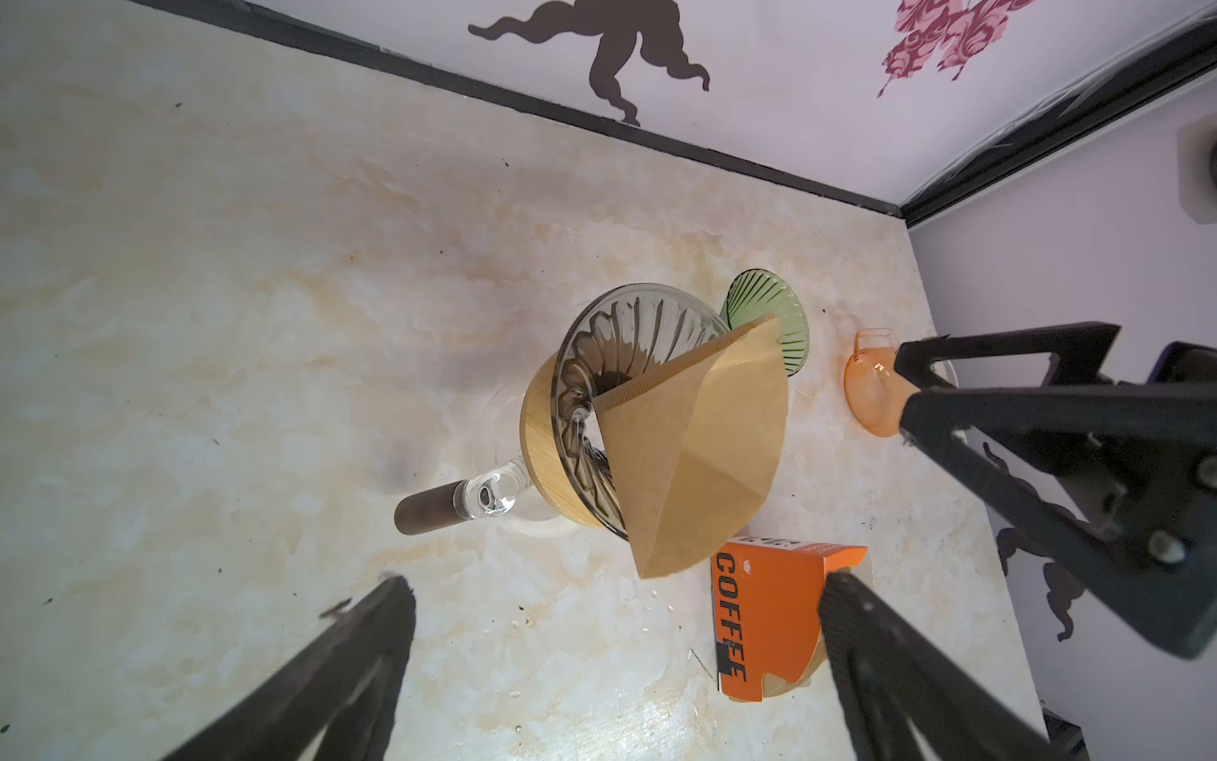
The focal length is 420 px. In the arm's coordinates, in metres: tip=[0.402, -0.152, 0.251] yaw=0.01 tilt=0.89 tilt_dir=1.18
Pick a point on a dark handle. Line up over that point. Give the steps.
Dark handle: pixel (428, 511)
Where the gripper would land: (464, 550)
Offset right in the picture: about -0.030 m
Offset up in the picture: about 0.022 m
Picture right, in the arm's axes = (cos(yaw), sin(yaw)) = (cos(0.01), sin(0.01)) = (1.000, 0.010)
Picture up, in the arm's axes = (-sin(yaw), cos(yaw)) = (-0.010, 1.000)
Move = offset right * picture right + offset up * picture up = -0.030 * (1.000, 0.010) + 0.022 * (-0.010, 1.000) = (-0.030, 0.022) m
Target = tip + move = (0.402, -0.152) + (-0.030, 0.022) = (0.372, -0.130) m
Distance to move = sqrt((-0.030)^2 + 0.022^2) = 0.037 m
Lined up already (within 0.02 m)? 0.037 >= 0.02, so no
